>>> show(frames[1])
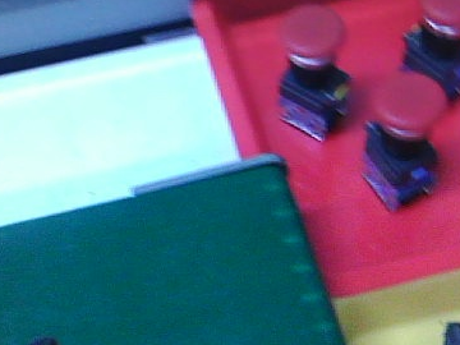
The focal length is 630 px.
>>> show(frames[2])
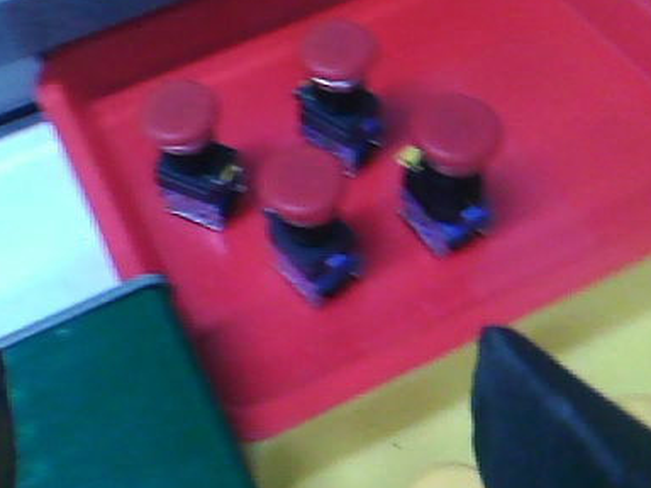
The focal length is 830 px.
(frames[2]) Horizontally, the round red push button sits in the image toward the right.
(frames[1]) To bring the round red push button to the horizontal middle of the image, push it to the left.
